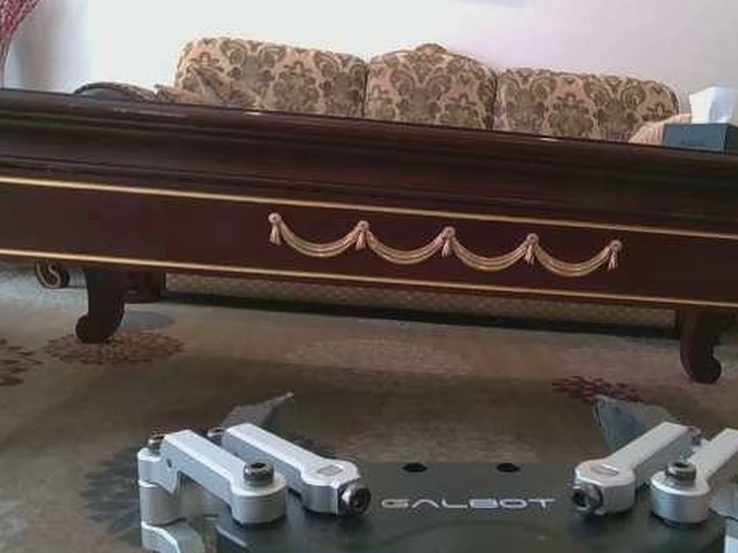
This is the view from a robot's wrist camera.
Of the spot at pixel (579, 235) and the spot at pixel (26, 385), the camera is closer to the spot at pixel (579, 235).
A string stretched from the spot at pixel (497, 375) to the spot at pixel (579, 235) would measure 2.5 feet.
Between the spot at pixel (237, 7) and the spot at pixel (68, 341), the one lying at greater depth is the spot at pixel (237, 7).
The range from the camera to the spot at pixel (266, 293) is 6.6 feet.
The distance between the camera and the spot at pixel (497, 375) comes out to 4.9 feet.
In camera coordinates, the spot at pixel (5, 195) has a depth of 2.7 feet.
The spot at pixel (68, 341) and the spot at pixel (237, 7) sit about 6.0 feet from each other.
